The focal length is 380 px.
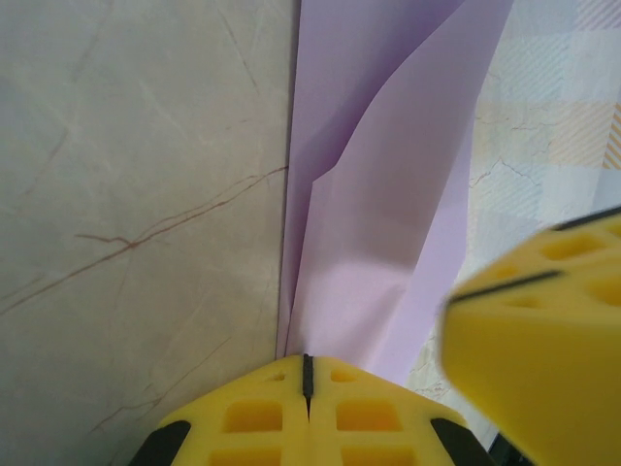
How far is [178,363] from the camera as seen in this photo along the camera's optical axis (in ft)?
0.23

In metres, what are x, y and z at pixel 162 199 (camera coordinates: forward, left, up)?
(0.060, 0.022, 0.005)

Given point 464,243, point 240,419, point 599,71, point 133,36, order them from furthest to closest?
point 599,71
point 464,243
point 240,419
point 133,36

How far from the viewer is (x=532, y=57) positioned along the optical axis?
179 mm

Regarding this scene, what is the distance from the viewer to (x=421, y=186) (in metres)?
0.11

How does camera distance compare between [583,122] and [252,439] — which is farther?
[583,122]

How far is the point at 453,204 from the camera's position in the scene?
0.464 ft

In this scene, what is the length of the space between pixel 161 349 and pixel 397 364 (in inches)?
3.67

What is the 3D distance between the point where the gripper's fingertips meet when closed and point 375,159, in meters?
0.06

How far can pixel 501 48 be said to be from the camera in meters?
0.15

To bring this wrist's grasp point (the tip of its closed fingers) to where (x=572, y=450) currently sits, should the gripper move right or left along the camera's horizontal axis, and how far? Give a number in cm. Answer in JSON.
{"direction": "right", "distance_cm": 3.8}

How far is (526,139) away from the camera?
200 millimetres

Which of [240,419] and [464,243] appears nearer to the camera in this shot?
[240,419]

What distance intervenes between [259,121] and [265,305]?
38 millimetres

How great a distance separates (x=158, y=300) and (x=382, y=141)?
65 mm

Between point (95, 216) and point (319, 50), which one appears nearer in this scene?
point (95, 216)

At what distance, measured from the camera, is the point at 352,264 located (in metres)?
0.10

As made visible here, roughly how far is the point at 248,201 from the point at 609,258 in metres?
0.07

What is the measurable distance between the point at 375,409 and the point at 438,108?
0.08m

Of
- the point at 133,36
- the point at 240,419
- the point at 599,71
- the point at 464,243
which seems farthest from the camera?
the point at 599,71

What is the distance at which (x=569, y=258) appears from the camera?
0.08m

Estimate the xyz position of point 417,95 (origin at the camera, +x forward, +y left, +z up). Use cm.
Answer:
(10.2, -3.0, 3.7)

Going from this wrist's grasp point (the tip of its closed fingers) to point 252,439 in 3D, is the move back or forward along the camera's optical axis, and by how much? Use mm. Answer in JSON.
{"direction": "back", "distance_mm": 34}

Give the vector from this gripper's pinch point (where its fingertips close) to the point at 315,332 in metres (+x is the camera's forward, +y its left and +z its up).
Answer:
(0.001, -0.002, 0.011)

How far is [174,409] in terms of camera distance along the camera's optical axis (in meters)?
0.07

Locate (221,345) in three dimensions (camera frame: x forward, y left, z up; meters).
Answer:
(0.075, 0.016, -0.022)

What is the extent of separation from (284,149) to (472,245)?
12.7 cm
